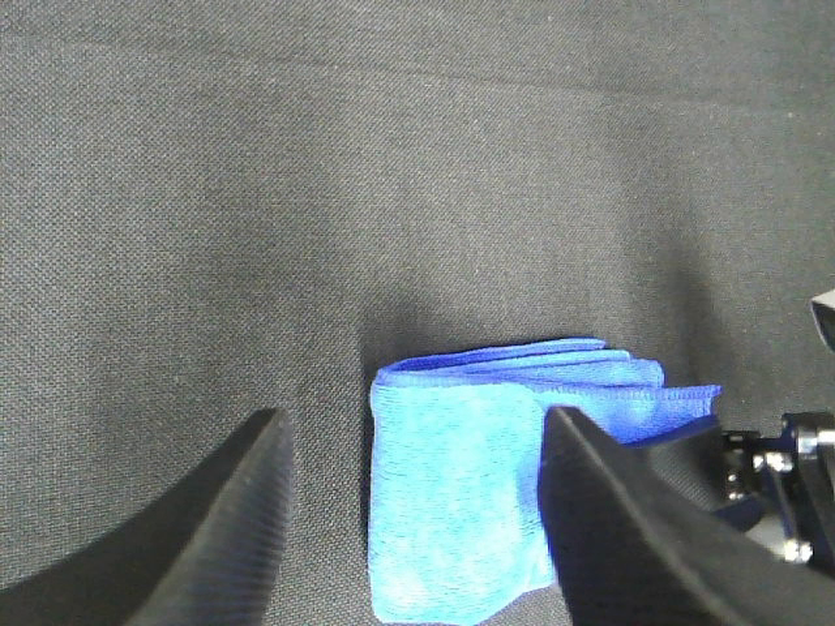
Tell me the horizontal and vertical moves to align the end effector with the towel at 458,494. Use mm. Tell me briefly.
Approximately 21 millimetres right and 114 millimetres down.
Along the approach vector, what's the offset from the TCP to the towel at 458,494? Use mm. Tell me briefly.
About 130 millimetres, forward only.
